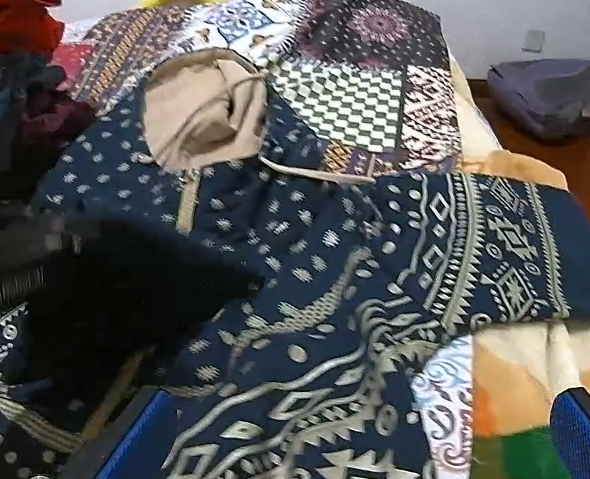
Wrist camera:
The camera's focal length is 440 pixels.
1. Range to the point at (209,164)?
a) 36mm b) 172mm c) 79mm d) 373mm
d)
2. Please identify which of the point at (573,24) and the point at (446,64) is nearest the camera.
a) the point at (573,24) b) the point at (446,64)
b)
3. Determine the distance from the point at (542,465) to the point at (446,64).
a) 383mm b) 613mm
b)
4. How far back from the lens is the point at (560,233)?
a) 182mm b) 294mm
b)
